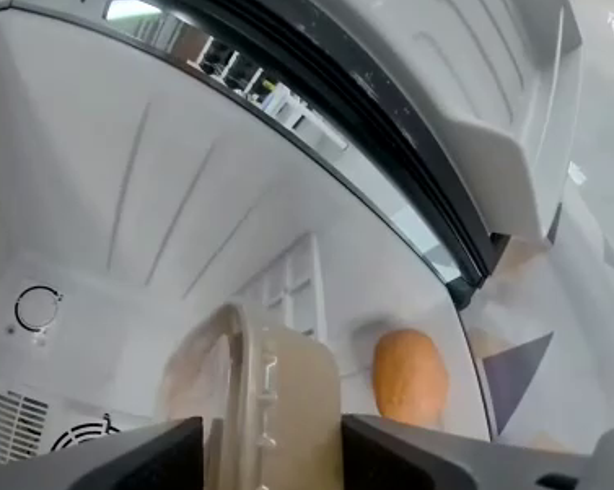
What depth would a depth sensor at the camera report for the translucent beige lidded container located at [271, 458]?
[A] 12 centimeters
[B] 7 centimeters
B
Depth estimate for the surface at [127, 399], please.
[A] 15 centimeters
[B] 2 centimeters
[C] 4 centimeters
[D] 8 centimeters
A
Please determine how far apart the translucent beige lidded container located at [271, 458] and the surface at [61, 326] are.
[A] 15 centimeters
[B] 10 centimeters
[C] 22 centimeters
C
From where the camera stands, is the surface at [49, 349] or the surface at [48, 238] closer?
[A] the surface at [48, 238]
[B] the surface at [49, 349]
B
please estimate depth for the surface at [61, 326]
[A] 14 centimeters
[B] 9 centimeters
A
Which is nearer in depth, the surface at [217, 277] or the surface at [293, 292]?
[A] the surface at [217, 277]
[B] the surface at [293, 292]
B
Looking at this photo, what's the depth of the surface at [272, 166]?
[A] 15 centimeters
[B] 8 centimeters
A
